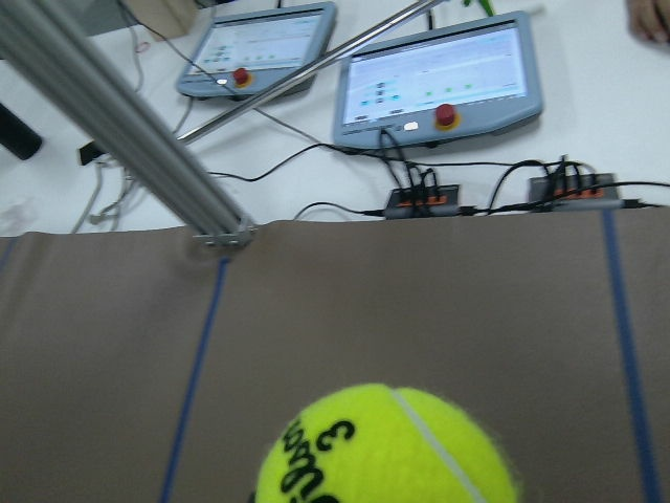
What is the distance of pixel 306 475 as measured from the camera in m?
0.113

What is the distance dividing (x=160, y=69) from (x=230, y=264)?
70.1cm

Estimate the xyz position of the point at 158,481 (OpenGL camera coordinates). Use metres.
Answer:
(-0.171, -0.225, -0.468)

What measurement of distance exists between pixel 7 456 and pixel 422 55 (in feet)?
2.507

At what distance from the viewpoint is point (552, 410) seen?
0.380 metres

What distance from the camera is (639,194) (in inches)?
20.85

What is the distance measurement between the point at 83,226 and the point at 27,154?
0.318m

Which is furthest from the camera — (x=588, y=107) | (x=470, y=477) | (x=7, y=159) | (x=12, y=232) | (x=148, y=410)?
(x=7, y=159)

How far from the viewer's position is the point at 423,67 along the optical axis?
2.388 feet

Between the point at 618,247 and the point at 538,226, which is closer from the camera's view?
the point at 618,247

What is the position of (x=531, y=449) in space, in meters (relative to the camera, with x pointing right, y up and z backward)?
(0.151, -0.153, -0.372)

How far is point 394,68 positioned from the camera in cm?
75.1

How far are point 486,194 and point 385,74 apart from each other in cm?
27.2

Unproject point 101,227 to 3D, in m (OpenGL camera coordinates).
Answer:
(-0.418, 0.039, -0.862)

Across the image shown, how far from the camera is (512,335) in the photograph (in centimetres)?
42.0

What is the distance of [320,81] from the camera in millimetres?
856

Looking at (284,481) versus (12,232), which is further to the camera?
(12,232)

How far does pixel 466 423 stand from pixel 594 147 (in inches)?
22.66

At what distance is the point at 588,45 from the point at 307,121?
1.424ft

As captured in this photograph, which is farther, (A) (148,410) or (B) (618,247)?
(A) (148,410)

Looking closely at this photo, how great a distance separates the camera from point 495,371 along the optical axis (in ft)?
1.344

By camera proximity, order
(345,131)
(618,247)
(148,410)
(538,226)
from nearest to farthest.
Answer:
1. (618,247)
2. (538,226)
3. (148,410)
4. (345,131)

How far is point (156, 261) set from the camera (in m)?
0.622
